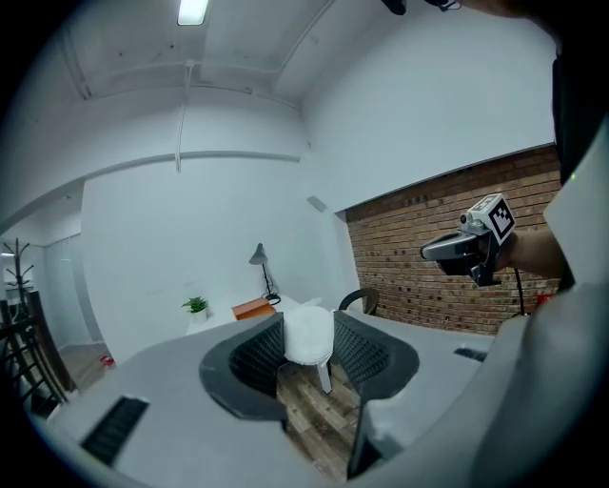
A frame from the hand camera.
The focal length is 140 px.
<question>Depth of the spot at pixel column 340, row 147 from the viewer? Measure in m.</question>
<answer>Relative to the camera, the spot at pixel column 340, row 147 sits at a depth of 1.28 m.</answer>
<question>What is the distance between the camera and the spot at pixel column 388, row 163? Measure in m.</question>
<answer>The spot at pixel column 388, row 163 sits 0.96 m from the camera.</answer>
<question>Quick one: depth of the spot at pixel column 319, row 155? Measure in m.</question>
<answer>The spot at pixel column 319, row 155 is at a depth of 1.53 m.</answer>
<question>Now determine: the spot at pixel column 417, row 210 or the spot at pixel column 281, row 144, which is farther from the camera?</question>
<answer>Of the spot at pixel column 417, row 210 and the spot at pixel column 281, row 144, the one with the larger depth is the spot at pixel column 281, row 144.</answer>
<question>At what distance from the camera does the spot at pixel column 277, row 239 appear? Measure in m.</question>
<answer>Judging by eye, the spot at pixel column 277, row 239 is 1.35 m from the camera.</answer>
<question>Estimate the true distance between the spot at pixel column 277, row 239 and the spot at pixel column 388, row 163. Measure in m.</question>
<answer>The direct distance between the spot at pixel column 277, row 239 and the spot at pixel column 388, row 163 works out to 1.17 m.</answer>
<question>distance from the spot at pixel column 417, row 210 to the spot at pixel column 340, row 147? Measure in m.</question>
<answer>Between the spot at pixel column 417, row 210 and the spot at pixel column 340, row 147, the distance is 0.95 m.</answer>
